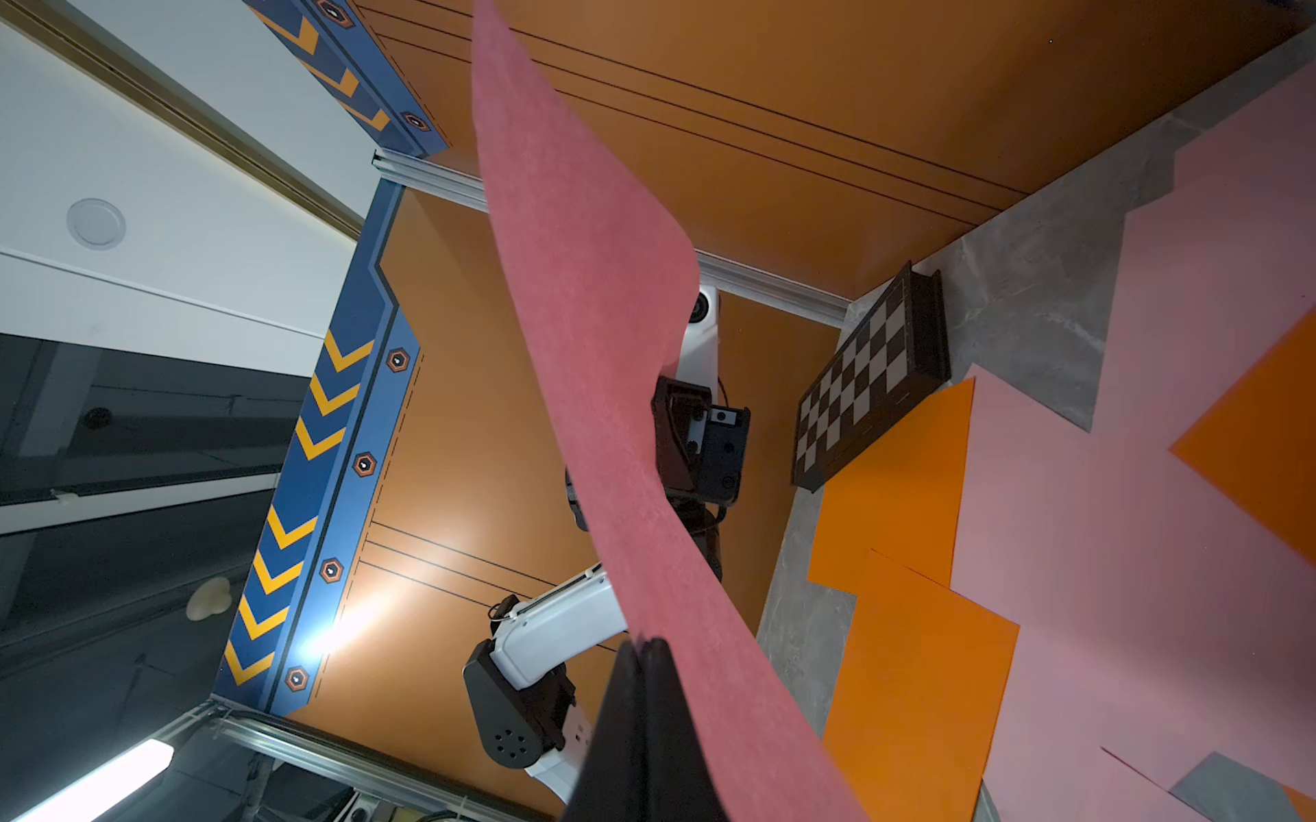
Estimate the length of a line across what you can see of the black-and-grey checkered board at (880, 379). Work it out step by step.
Actual size ≈ 31.0 cm
Edges: (799, 484), (940, 303)
Apparent size = √((940 − 799)² + (484 − 303)²) = 229 px
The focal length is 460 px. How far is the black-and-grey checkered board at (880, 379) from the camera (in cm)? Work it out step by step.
Distance = focal length × actual size ÷ apparent size = 460 × 31.0 ÷ 229 = 62.3 cm
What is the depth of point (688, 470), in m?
0.29
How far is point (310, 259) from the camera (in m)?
2.07
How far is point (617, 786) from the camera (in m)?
0.06
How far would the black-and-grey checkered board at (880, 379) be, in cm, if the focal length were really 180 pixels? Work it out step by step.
Distance = focal length × actual size ÷ apparent size = 180 × 31.0 ÷ 229 = 24.4 cm
